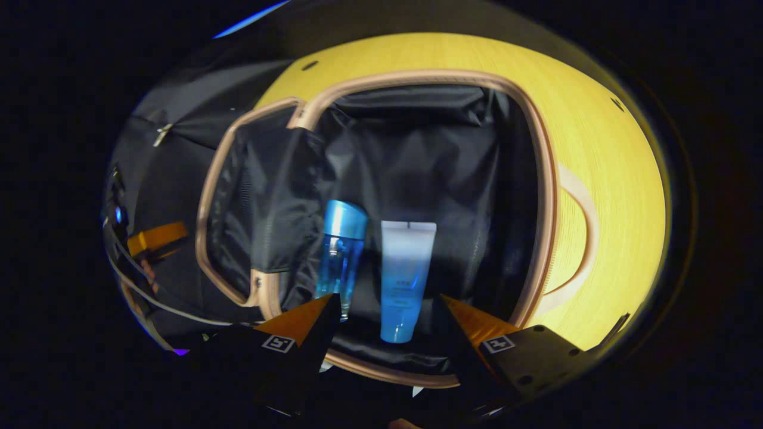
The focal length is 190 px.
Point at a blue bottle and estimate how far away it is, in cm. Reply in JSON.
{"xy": [346, 222], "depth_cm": 19.2}
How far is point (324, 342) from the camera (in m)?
0.094
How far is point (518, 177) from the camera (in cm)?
13.9
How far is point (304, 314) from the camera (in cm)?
10.4
